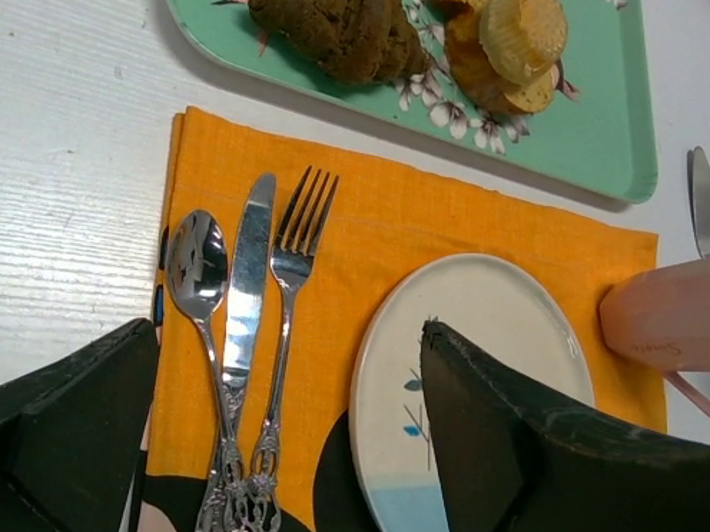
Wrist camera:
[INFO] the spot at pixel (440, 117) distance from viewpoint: 40.6 cm
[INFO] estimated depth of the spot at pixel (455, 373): 11.5 cm
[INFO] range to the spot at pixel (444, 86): 41.4 cm
